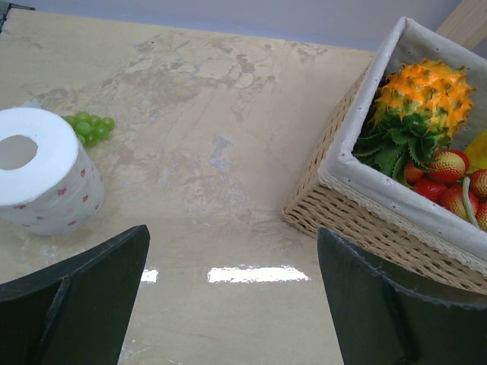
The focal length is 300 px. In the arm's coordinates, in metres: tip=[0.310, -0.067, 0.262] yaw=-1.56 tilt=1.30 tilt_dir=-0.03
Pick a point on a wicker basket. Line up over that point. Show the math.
Wicker basket: pixel (315, 207)
Spot straight below the gripper: (207, 291)
Offset right in the image ≈ 0.120 m
Offset up in the image ≈ 0.090 m
Image right, in the arm's axes = (cos(yaw), sin(yaw)) = (cos(-1.56), sin(-1.56)) = (0.011, -1.000)
Image up, in the arm's axes = (-sin(yaw), cos(yaw)) = (1.000, 0.011)
Move = offset right × image right + offset up × image up = 0.120 × (0.011, -1.000) + 0.090 × (1.000, 0.011) = (0.091, -0.119) m
New position = tip + move = (0.310, -0.067) + (0.091, -0.119) = (0.401, -0.186) m
Distance to move = √(0.091² + (-0.119)²) = 0.150 m
Lined up before moving (within 0.02 m)? 0.150 ≥ 0.02, so no
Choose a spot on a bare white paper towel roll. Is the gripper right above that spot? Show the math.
Bare white paper towel roll: pixel (51, 184)
Spot straight below the gripper: (207, 291)
Offset right in the image ≈ -0.156 m
Offset up in the image ≈ 0.079 m
Image right, in the arm's axes = (cos(yaw), sin(yaw)) = (cos(-1.56), sin(-1.56)) = (0.011, -1.000)
Image up, in the arm's axes = (-sin(yaw), cos(yaw)) = (1.000, 0.011)
Move = offset right × image right + offset up × image up = -0.156 × (0.011, -1.000) + 0.079 × (1.000, 0.011) = (0.077, 0.157) m
New position = tip + move = (0.310, -0.067) + (0.077, 0.157) = (0.387, 0.090) m
Distance to move = √(0.077² + 0.157²) = 0.175 m
Lined up (within 0.02 m)? 0.175 ≥ 0.02, so no
